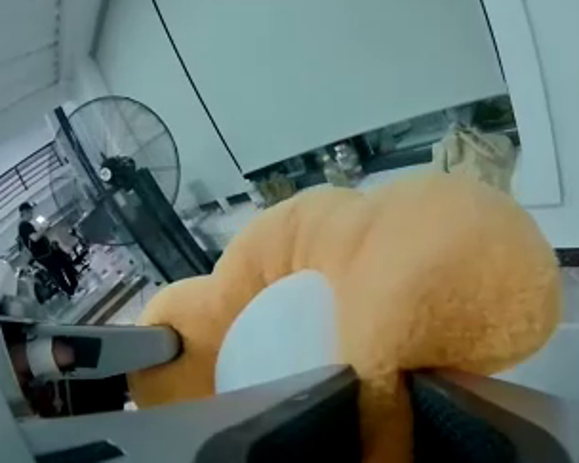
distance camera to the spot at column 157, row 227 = 196.0 cm
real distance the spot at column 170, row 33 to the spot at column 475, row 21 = 186.4 cm
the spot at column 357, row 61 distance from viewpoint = 100.0 cm
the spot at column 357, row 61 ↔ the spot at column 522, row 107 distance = 66.5 cm
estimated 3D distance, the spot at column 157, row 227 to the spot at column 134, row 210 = 19.8 cm
